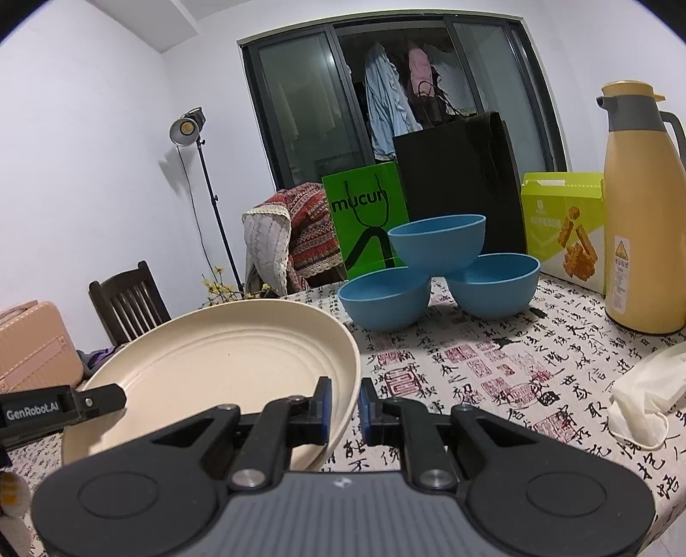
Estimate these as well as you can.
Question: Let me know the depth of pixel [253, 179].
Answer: 76.4 inches

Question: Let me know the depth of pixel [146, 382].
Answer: 7.5 inches

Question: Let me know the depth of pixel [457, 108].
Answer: 100.7 inches

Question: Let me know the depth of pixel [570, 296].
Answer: 16.8 inches

